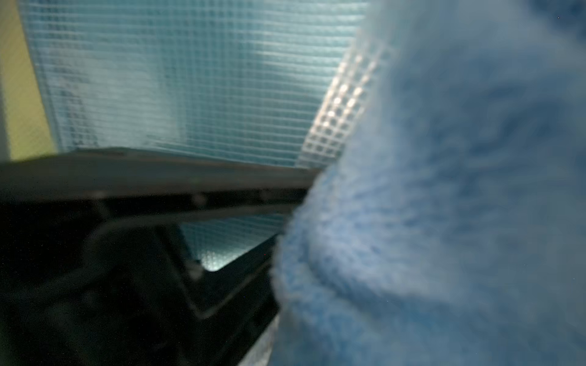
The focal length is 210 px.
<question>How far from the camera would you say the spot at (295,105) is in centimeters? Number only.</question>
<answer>7.2</answer>
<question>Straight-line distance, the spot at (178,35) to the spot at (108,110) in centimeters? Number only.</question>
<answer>4.9</answer>
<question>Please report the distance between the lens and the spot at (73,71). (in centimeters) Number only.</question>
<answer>8.9</answer>
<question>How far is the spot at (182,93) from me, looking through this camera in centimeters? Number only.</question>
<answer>8.1</answer>
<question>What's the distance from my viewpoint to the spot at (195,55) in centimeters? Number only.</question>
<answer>7.5</answer>
